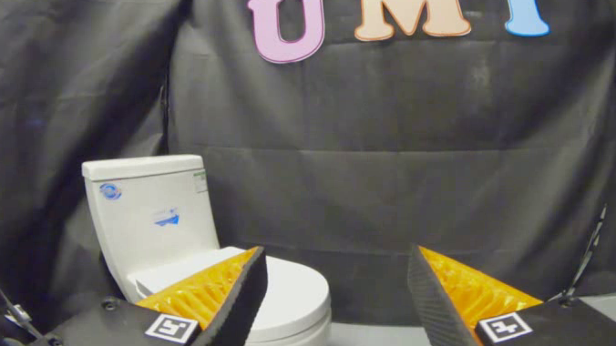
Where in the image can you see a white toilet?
[184,244]

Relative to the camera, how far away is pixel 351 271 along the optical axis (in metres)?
0.933

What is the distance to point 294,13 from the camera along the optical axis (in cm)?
81.6

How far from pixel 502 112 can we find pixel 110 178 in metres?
1.031

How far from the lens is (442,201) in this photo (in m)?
0.803

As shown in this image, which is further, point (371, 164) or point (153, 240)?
point (371, 164)

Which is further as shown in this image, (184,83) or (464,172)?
(184,83)

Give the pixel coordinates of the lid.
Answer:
[293, 299]

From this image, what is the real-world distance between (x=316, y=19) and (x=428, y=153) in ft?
1.878

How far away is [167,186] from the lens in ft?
2.403

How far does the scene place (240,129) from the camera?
0.974m

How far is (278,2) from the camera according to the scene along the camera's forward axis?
825 mm

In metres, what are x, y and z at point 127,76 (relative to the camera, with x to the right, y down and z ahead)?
(-0.622, -0.343, 0.821)

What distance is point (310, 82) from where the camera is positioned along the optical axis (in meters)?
0.862

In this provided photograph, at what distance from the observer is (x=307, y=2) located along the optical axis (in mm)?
788

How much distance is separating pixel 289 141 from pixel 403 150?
349 millimetres

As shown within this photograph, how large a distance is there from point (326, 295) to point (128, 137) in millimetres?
825

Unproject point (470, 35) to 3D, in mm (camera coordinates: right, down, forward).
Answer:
(450, -436, 659)

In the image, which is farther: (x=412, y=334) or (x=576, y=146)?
(x=412, y=334)
